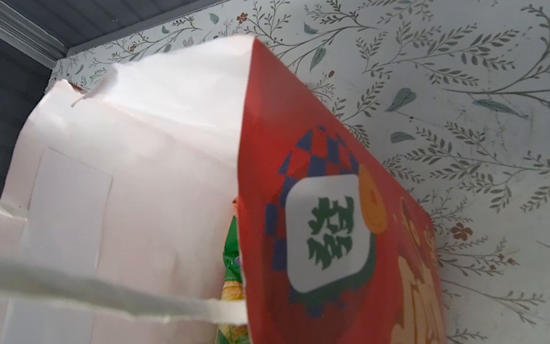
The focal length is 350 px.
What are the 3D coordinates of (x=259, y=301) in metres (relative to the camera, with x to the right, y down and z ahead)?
(-0.004, 0.029, 0.085)

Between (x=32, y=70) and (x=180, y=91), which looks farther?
(x=32, y=70)

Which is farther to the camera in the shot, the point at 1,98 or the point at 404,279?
the point at 1,98

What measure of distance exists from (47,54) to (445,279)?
865mm

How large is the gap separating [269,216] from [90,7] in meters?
0.738

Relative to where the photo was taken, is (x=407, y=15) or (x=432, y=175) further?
(x=407, y=15)

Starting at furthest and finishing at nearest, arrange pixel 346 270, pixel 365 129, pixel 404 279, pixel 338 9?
pixel 338 9 → pixel 365 129 → pixel 404 279 → pixel 346 270

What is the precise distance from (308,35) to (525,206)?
0.292 meters

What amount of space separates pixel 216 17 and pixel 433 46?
33.0 centimetres

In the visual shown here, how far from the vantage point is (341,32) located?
426 mm

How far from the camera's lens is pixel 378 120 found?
1.212ft

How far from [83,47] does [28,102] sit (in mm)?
165

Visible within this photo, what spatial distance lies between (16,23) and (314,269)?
87.2 cm

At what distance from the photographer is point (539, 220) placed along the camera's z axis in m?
0.283

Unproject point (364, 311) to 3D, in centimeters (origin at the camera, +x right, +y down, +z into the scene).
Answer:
(2.9, 4.2, 11.6)

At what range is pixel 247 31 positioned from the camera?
504 mm

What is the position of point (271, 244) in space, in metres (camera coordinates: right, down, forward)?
(-0.001, 0.017, 0.090)

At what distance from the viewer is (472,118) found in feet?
1.079

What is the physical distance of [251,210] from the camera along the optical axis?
0.085 metres

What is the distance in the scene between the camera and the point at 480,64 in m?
0.340

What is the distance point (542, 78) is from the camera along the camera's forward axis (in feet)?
1.025

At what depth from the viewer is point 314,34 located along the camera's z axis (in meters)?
0.444

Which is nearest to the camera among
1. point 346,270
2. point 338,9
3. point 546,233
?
point 346,270
